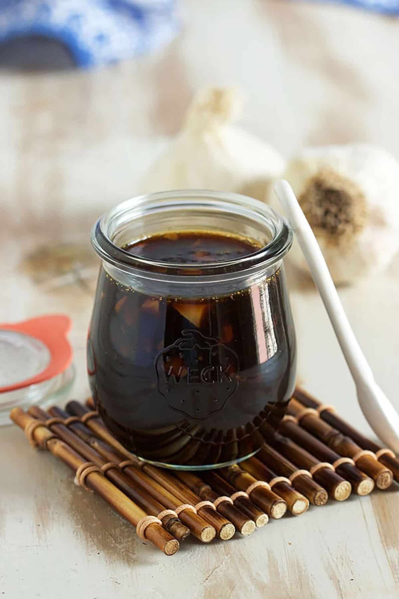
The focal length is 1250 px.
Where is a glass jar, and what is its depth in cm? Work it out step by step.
Pixel: (193, 331)
Edges: (190, 190), (193, 468)
Apparent span = sqrt((193 - 190)^2 + (468 - 190)^2) = 278 px
True span ≈ 9.3 cm
Depth = focal length * true span / apparent span = 1250 * 9.3 / 278 = 41.8 cm
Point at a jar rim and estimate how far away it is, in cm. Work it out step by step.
Pixel: (196, 268)
Edges: (91, 234), (291, 234)
Apparent span = 291 - 91 = 200 px
True span ≈ 6.8 cm
Depth = focal length * true span / apparent span = 1250 * 6.8 / 200 = 42.5 cm
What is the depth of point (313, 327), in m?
0.56
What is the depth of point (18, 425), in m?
0.47
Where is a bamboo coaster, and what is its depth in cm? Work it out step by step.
Pixel: (97, 482)
Edges: (14, 409), (176, 550)
Apparent span = sqrt((176 - 14)^2 + (550 - 409)^2) = 215 px
True span ≈ 7.4 cm
Depth = focal length * true span / apparent span = 1250 * 7.4 / 215 = 43.0 cm
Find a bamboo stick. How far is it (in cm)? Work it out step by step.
Pixel: (169, 483)
Edges: (68, 403), (232, 533)
Apparent span = sqrt((232 - 68)^2 + (533 - 403)^2) = 209 px
True span ≈ 7.1 cm
Depth = focal length * true span / apparent span = 1250 * 7.1 / 209 = 42.5 cm
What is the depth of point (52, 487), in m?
0.44
